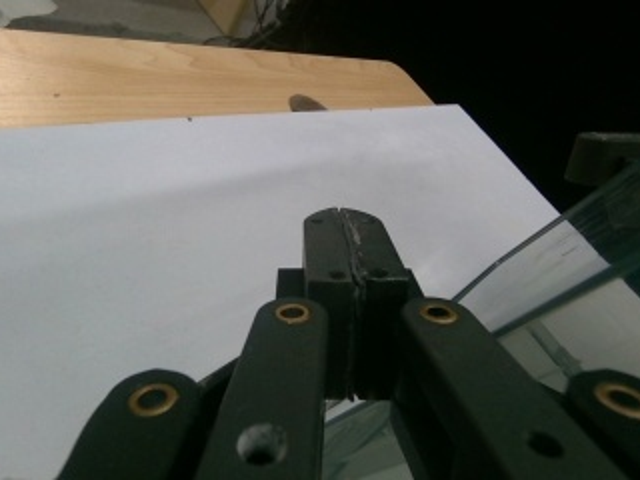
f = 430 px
(1) How far into the scene is pixel (x=353, y=159), counting from the camera?
Solution: about 0.335 m
(2) closer to camera: pixel (x=395, y=313) or pixel (x=257, y=363)?
Solution: pixel (x=257, y=363)
(3) Roughly how far is pixel (x=257, y=363) from pixel (x=305, y=45) in the actual scene?
Solution: about 1.440 m
(4) How far is pixel (x=249, y=71) from me, looking through this camera?
Solution: about 0.371 m
(5) What's the length of the vector from pixel (x=353, y=159) to pixel (x=249, y=71)?
Solution: about 0.126 m
